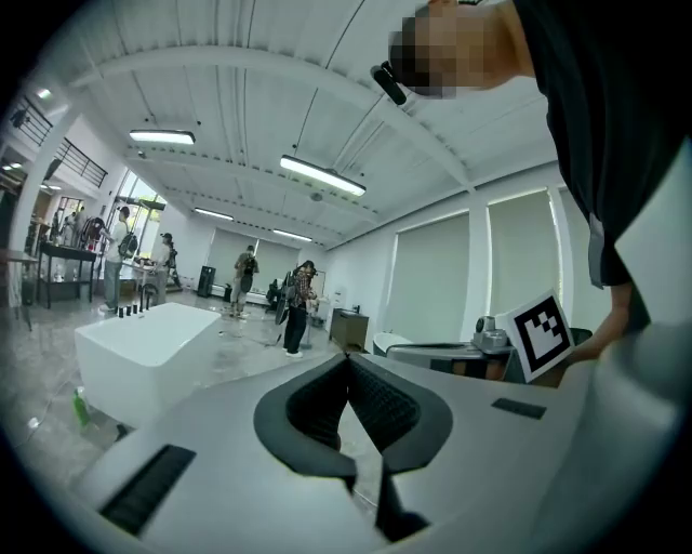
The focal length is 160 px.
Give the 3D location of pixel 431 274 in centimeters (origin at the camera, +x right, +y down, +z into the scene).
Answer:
(132.0, -3.5, 236.2)

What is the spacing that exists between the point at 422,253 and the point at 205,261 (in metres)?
5.876

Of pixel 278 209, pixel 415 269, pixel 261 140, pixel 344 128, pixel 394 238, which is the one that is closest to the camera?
pixel 344 128

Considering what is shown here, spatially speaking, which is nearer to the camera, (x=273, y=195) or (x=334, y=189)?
(x=334, y=189)

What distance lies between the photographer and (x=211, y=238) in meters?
4.178

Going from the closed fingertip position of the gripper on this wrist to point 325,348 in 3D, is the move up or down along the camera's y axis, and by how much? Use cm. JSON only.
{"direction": "down", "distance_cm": 138.5}

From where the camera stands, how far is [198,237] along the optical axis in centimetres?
400.8

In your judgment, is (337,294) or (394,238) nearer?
(394,238)

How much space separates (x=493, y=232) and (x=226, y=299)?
259.63 inches

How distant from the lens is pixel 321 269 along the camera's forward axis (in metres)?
5.144

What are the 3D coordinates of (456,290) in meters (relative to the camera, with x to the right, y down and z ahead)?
(1.485, 0.188, 1.960)

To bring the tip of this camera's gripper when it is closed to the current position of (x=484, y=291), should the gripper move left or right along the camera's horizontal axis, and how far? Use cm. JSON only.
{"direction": "right", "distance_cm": 157.2}

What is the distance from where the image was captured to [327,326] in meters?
4.423

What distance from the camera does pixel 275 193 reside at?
10.131 ft

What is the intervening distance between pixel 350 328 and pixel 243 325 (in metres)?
2.371

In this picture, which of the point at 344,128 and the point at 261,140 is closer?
the point at 344,128

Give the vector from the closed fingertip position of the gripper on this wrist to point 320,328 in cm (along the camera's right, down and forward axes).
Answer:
(-75.6, 145.3, 448.8)

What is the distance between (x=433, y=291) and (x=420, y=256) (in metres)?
0.650

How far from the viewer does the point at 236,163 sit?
84.74 inches

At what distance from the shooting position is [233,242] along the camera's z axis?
4.324m

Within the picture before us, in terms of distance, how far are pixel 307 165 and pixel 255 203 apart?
2.685m

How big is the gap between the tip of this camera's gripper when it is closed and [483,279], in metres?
2.159

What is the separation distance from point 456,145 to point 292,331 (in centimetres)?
328.4

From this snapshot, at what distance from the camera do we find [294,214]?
408.6 cm

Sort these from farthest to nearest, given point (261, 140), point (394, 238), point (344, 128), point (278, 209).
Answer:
point (278, 209) → point (394, 238) → point (261, 140) → point (344, 128)

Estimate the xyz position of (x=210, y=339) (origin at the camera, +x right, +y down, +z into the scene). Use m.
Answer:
(-1.480, 0.683, 1.419)

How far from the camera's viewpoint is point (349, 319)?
317.8 cm
